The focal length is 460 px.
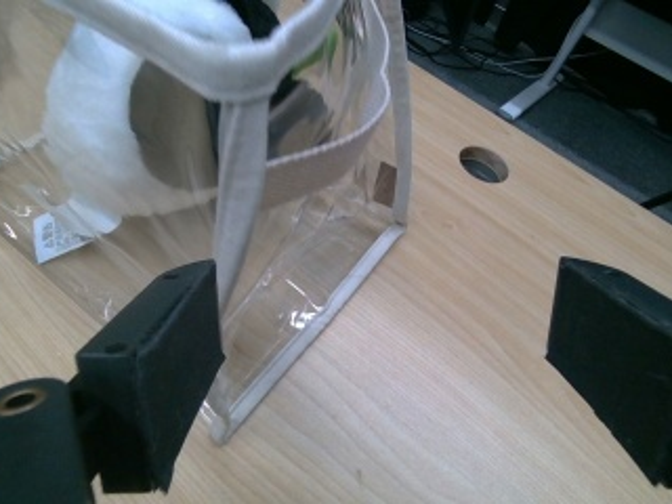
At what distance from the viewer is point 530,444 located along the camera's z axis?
272 mm

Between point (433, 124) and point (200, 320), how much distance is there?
40.6 centimetres

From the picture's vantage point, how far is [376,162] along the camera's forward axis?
1.257 ft

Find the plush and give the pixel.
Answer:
(101,116)

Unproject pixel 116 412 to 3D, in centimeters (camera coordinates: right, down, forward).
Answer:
(-3.0, 2.2, 6.2)

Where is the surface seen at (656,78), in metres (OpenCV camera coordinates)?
(1.315, -0.711, 1.831)

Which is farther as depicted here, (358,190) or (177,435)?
(358,190)

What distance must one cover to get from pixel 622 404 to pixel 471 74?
2003 millimetres

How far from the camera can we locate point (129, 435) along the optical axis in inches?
2.48

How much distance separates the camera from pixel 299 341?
0.279 metres

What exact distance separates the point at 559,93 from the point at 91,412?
2.195m

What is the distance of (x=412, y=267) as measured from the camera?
0.334 metres

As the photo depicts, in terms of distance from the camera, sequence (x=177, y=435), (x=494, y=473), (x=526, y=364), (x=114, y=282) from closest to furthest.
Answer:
1. (x=177, y=435)
2. (x=494, y=473)
3. (x=114, y=282)
4. (x=526, y=364)

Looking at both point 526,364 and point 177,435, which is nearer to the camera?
point 177,435

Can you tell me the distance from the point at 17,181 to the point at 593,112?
209.1cm

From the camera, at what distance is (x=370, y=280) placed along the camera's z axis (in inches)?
12.58

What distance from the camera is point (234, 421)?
24.2 centimetres

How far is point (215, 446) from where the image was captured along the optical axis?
0.237 meters
